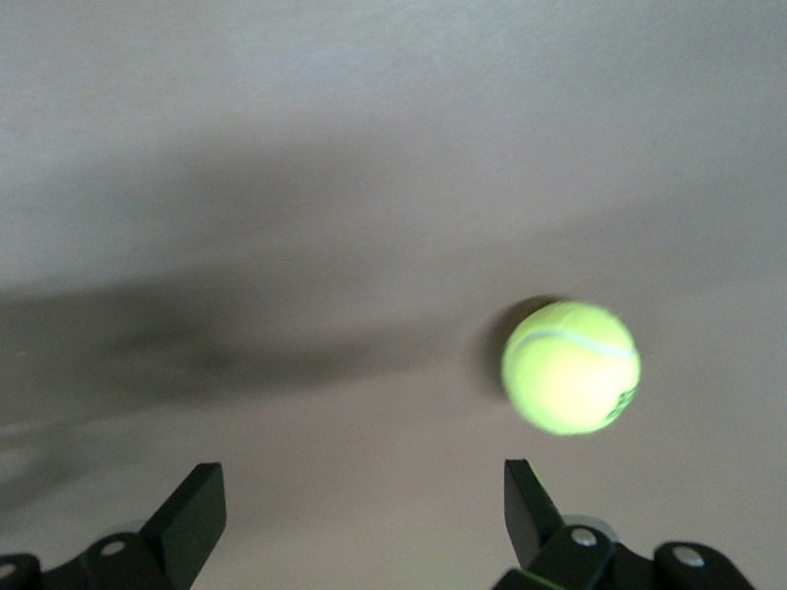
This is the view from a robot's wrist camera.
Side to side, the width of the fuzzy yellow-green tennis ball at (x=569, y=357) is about 0.07m.
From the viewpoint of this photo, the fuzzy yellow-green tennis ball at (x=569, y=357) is 0.23m away.
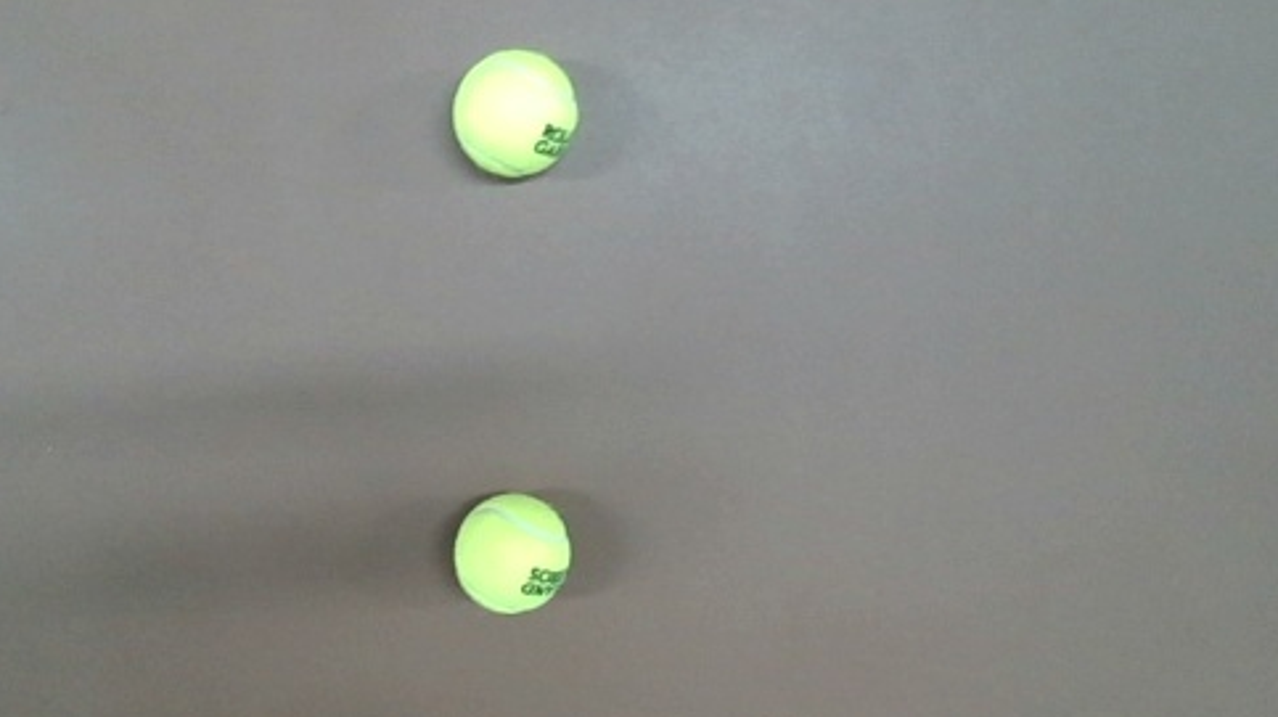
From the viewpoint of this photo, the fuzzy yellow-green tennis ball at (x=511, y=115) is 0.54m away.
